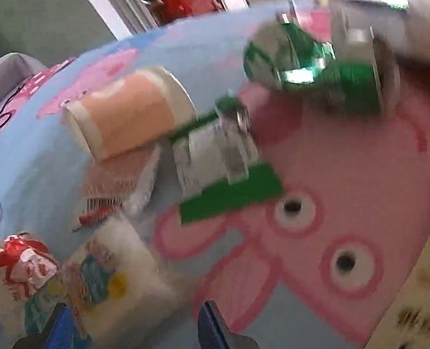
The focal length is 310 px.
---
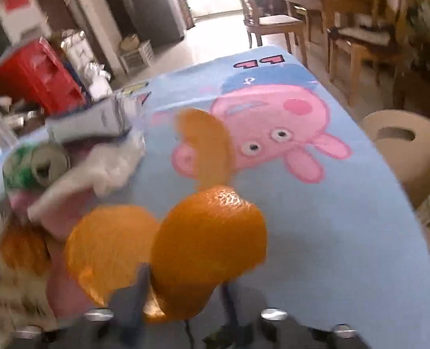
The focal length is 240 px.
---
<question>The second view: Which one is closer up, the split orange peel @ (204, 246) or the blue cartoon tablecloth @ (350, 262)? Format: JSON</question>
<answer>{"result": "split orange peel"}</answer>
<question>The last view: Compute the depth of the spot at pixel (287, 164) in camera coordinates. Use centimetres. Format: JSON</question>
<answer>{"result_cm": 19.7}</answer>
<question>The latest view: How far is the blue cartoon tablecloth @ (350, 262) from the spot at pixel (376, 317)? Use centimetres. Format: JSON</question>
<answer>{"result_cm": 4.1}</answer>
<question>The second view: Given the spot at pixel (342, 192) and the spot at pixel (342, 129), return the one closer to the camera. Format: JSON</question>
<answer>{"result": "spot at pixel (342, 192)"}</answer>
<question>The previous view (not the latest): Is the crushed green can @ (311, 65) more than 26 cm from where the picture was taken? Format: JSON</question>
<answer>{"result": false}</answer>
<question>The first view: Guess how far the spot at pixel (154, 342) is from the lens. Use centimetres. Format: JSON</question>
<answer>{"result_cm": 15.8}</answer>
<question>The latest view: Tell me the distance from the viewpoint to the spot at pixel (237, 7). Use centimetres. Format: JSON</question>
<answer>{"result_cm": 442.4}</answer>
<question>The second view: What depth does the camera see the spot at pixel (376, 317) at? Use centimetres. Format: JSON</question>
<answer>{"result_cm": 10.3}</answer>
